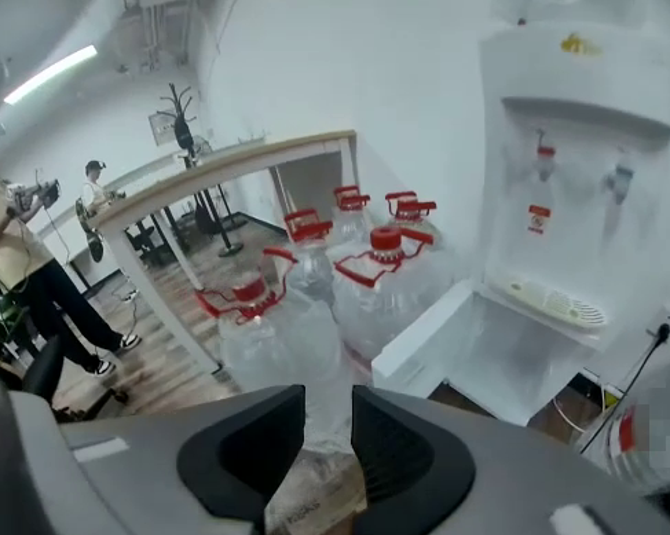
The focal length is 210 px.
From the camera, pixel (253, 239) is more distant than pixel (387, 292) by 1875 mm.
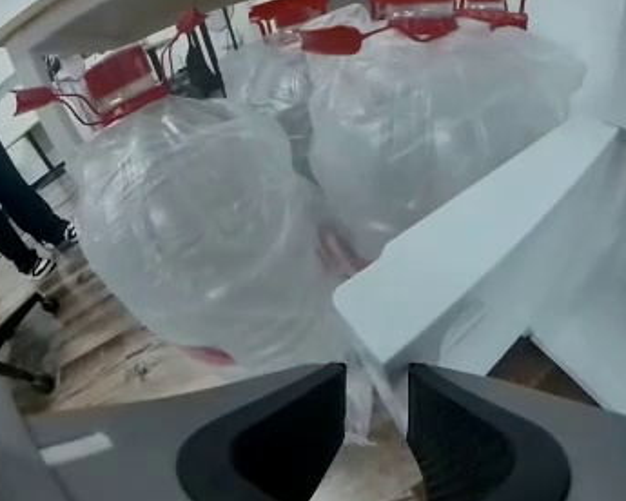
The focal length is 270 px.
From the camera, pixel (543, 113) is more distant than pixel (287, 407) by 91 mm.
